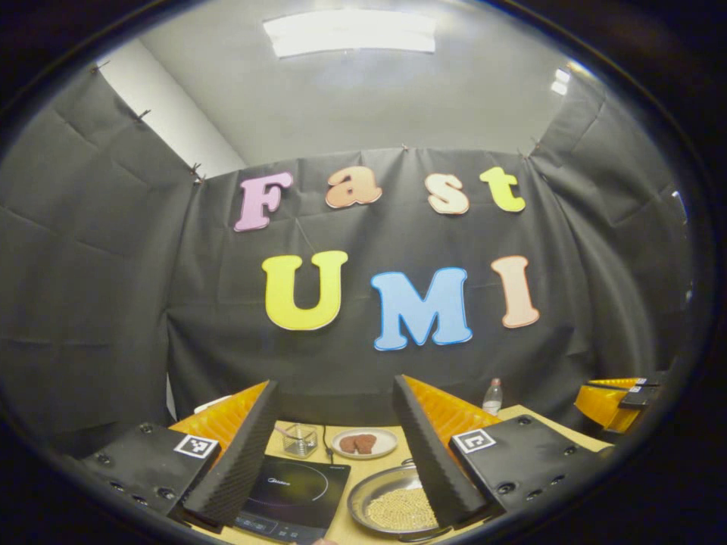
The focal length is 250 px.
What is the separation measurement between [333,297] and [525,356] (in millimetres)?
837

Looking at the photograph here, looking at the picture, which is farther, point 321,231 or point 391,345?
point 321,231

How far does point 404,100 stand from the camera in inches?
74.24

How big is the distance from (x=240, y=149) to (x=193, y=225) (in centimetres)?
222.5

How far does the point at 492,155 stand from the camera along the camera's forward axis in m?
1.100

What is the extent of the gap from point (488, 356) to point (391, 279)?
0.516 metres

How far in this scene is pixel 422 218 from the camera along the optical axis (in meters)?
0.996

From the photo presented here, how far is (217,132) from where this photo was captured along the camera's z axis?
6.898ft

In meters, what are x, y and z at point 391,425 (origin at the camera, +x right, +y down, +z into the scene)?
(0.131, 0.647, 0.742)

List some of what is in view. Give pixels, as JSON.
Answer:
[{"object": "thin loop handle", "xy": [407, 462]}, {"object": "cooktop", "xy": [292, 496]}, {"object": "pot", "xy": [395, 506]}]

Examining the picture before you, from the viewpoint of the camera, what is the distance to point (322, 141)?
2526 mm

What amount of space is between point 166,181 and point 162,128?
108.5 cm

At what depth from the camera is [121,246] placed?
63.5 centimetres

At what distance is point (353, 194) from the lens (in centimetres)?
107.7

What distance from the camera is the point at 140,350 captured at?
62.2 cm

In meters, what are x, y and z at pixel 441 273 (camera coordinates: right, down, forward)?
(0.308, 0.004, 0.913)

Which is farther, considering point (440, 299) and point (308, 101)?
point (308, 101)

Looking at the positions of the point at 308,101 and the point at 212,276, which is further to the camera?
the point at 308,101
